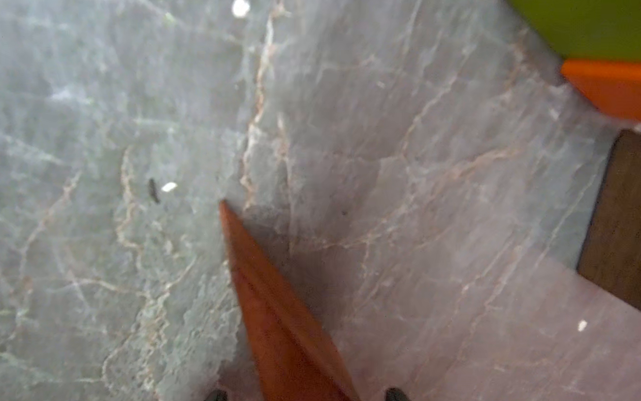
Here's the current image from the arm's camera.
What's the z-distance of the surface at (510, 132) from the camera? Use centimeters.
approx. 10.3 cm
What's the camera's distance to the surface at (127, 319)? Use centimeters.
approx. 8.2 cm
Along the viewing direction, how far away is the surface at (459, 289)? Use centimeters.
approx. 12.5 cm
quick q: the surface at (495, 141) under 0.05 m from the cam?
nope
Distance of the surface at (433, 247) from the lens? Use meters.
approx. 0.111 m
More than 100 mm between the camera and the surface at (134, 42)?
nope
